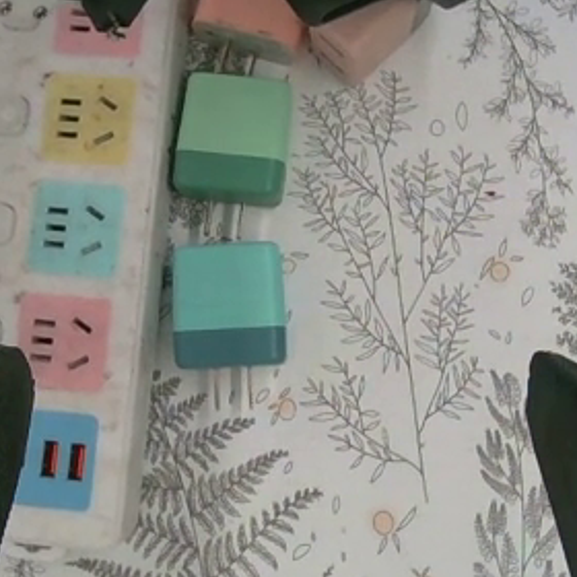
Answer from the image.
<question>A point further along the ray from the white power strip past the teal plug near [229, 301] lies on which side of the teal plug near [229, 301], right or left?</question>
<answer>Right.</answer>
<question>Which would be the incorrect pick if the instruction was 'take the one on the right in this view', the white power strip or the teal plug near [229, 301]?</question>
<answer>The white power strip.</answer>
